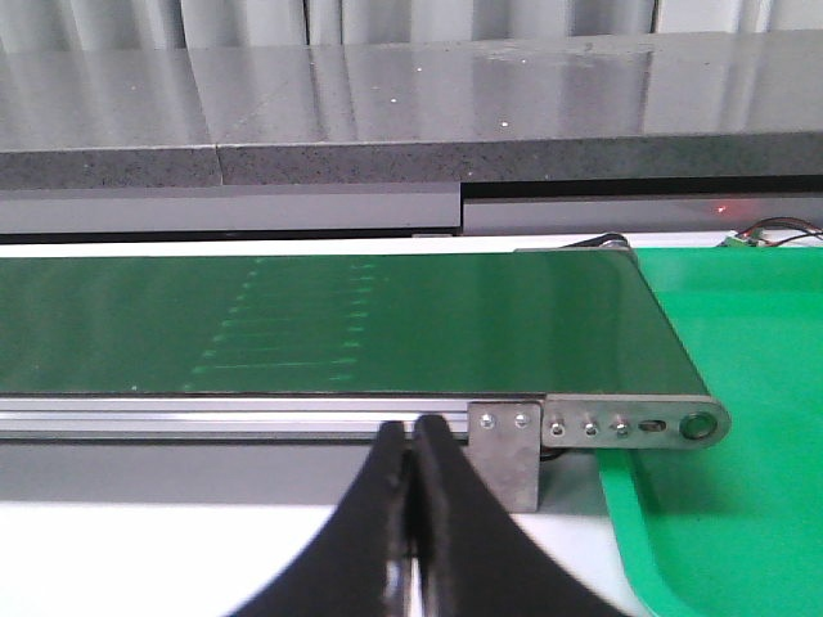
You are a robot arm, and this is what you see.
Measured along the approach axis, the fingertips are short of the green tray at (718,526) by 15 centimeters.
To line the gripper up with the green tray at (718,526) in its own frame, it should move 14 centimeters to the right and 14 centimeters down.
